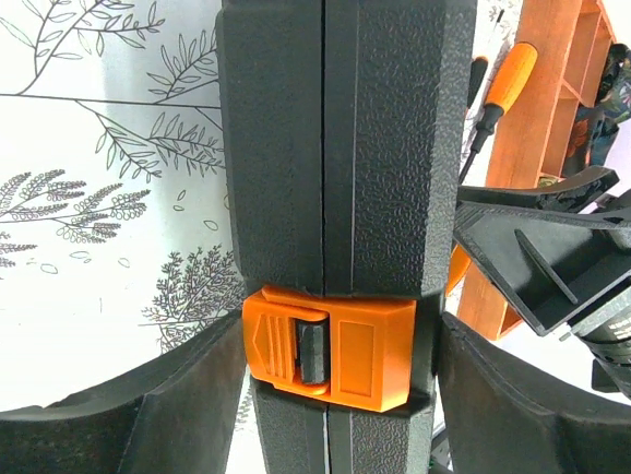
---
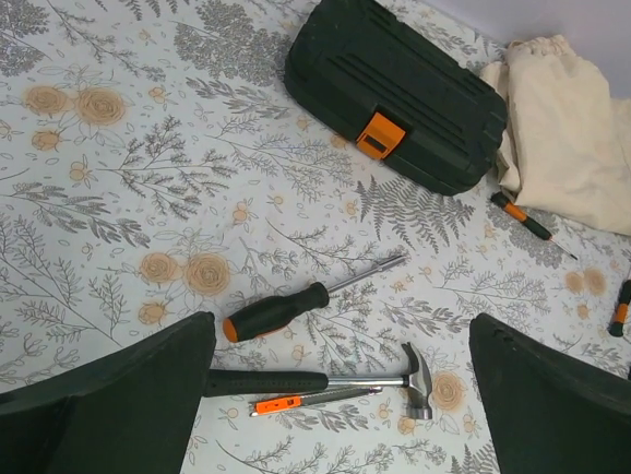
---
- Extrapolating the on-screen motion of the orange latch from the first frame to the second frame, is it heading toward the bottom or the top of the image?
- The top.
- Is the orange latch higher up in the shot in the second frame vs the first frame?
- Yes.
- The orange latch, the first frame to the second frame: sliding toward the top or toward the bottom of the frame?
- Toward the top.
